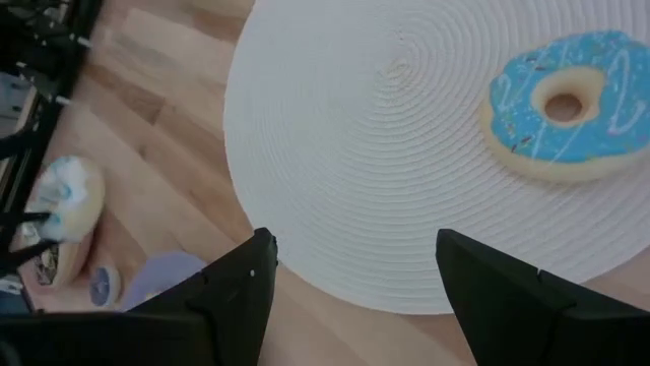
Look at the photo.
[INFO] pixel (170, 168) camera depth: 15.4 inches.
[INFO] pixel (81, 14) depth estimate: 22.0 inches.
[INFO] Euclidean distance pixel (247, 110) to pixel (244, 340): 11.3 inches.
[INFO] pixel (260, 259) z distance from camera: 3.4 inches.
